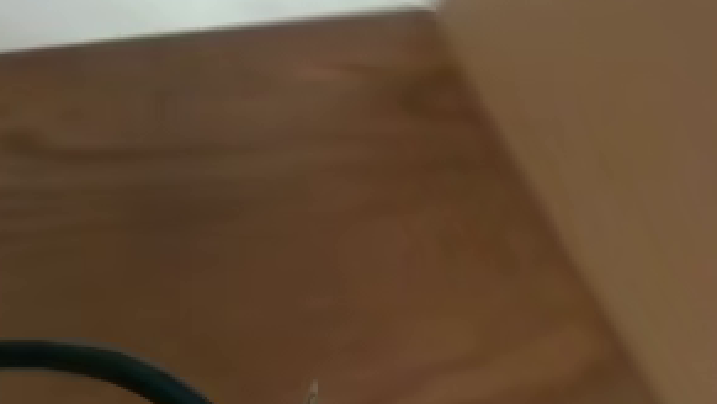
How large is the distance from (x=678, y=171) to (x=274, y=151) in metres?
0.274

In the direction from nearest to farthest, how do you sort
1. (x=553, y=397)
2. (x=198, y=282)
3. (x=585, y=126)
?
(x=198, y=282), (x=553, y=397), (x=585, y=126)

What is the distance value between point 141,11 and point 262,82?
108 mm

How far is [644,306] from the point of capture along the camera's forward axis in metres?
0.616

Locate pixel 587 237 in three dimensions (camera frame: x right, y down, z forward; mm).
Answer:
(171, 28, 645)

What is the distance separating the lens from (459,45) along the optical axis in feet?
2.344

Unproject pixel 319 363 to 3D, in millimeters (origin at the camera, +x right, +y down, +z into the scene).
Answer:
(-27, 104, 516)

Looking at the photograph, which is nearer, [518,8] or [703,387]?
[703,387]

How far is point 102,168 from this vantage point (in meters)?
0.520

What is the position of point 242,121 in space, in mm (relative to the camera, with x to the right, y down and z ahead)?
(-87, -59, 591)

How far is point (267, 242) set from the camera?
546 mm

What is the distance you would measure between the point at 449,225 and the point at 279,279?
152 mm

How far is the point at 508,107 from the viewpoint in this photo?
0.681 meters

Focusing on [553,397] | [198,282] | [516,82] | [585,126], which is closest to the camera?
[198,282]

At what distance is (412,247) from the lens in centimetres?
59.8

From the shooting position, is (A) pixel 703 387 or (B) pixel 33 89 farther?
(A) pixel 703 387

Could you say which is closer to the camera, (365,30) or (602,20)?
(602,20)

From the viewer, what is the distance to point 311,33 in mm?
669

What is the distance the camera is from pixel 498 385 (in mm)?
567

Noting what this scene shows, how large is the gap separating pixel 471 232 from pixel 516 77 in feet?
0.444

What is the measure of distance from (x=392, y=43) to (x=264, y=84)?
0.139 meters

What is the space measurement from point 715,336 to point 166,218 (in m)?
0.376

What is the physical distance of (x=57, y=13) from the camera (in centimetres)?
52.2
